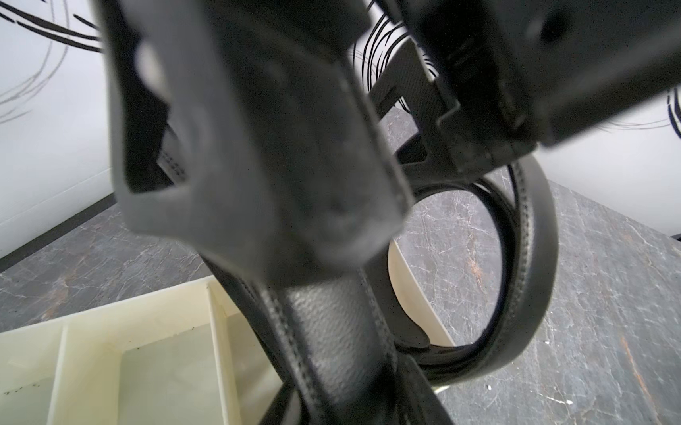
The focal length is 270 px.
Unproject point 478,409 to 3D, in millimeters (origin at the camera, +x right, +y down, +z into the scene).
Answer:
(117, 156, 217)

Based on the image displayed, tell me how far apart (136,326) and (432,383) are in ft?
0.647

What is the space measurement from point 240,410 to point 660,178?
647mm

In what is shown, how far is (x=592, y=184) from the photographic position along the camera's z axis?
0.450m

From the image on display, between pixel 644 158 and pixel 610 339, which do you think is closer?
pixel 610 339

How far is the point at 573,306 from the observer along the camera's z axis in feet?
0.964

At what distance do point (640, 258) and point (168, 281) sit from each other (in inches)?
23.52

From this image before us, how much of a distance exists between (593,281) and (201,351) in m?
0.446

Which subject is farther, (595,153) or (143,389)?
(595,153)

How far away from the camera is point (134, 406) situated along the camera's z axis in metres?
0.191

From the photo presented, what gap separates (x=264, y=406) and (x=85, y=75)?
321 millimetres

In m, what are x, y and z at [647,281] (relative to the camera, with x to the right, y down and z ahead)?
(0.412, 0.086, 0.333)

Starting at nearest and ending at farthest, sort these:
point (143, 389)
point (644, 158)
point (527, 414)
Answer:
point (143, 389) < point (527, 414) < point (644, 158)

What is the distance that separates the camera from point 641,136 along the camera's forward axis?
385mm

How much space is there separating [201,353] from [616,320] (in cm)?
43.4

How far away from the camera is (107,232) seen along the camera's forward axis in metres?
0.272

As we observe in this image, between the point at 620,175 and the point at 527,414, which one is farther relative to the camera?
the point at 620,175

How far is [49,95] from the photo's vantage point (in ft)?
0.819

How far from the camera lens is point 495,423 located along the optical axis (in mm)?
212

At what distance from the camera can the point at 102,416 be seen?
0.174m

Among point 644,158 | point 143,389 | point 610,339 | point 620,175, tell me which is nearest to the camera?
point 143,389

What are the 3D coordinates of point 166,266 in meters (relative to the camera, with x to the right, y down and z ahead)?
(-0.162, 0.047, 0.259)

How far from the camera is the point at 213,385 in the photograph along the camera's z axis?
0.667 ft
